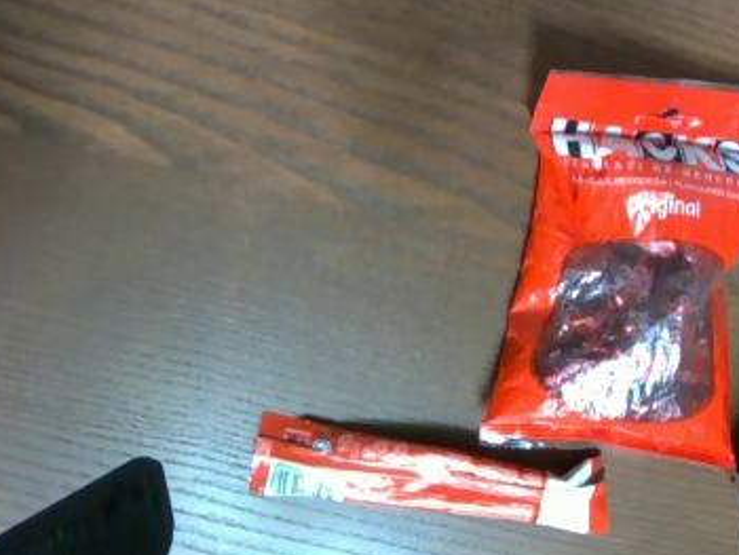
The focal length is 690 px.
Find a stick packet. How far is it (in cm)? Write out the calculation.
Pixel: (427, 475)
Edges: (256, 453), (604, 493)
Size in the image = sqrt((604 - 256)^2 + (493 - 453)^2) = 350 px
True size: about 15.0 cm
Depth = focal length * true size / size in the image = 690 * 15.0 / 350 = 29.6 cm
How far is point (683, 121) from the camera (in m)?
0.280
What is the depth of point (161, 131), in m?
0.282
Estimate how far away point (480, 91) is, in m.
0.299
